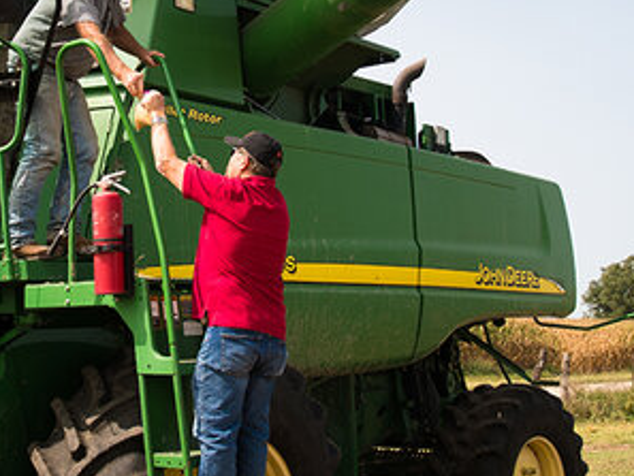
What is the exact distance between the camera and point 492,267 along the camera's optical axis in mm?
7294

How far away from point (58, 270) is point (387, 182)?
257cm

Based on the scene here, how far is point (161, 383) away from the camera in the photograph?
156 inches

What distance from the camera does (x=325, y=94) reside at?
6.80 meters

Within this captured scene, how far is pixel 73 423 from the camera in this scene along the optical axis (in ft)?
13.2

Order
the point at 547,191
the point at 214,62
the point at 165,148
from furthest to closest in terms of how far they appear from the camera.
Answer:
the point at 547,191, the point at 214,62, the point at 165,148

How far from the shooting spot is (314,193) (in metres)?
5.70

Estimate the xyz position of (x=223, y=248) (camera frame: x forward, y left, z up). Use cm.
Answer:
(396, 33, -4)

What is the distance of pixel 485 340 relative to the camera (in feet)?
26.0

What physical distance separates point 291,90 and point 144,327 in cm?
284

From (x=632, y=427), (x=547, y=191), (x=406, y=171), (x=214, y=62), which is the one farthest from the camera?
(x=632, y=427)

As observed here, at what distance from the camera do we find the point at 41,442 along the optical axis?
4.13 metres

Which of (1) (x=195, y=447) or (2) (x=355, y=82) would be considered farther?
(2) (x=355, y=82)

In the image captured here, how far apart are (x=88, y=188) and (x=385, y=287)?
2495 mm

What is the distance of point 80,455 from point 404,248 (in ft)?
9.39

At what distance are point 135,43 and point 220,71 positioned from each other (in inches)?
40.9

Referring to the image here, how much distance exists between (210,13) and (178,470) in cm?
250

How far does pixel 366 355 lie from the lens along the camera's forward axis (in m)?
5.98

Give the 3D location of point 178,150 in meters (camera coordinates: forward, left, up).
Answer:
(4.89, 0.61, 0.38)

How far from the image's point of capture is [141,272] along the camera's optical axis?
4213mm

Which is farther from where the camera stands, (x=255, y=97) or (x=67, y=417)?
(x=255, y=97)

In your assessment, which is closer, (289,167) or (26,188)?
(26,188)

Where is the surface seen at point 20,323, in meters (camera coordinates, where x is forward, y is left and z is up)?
(4.37, 1.17, -0.34)
